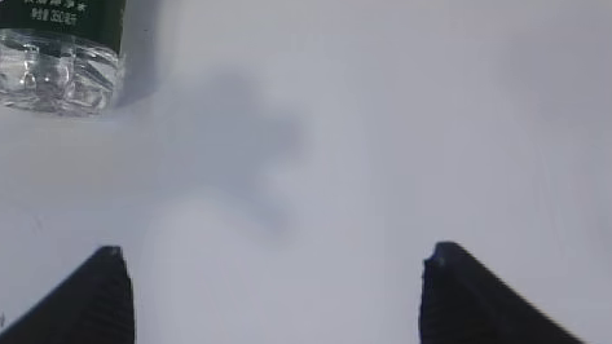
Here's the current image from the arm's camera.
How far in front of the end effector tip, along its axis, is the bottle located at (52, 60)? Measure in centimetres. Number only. 18.3
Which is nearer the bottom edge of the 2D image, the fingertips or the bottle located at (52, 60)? the fingertips
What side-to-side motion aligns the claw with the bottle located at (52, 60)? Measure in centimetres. left 9.9
